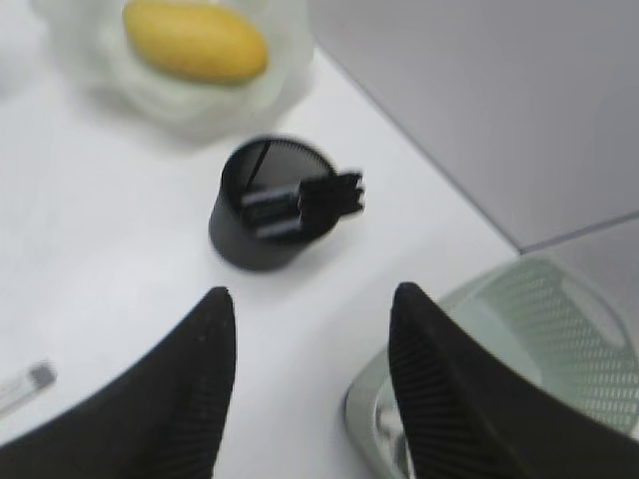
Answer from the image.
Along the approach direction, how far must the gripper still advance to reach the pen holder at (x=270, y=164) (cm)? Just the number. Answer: 24.1
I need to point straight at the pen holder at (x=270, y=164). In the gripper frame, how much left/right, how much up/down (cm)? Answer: 2.9 to the left, 3.6 down
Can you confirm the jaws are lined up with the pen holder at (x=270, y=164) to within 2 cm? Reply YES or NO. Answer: NO.
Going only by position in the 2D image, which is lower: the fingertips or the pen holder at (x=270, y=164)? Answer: The fingertips.
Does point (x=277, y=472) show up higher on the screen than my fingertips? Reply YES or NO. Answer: NO.
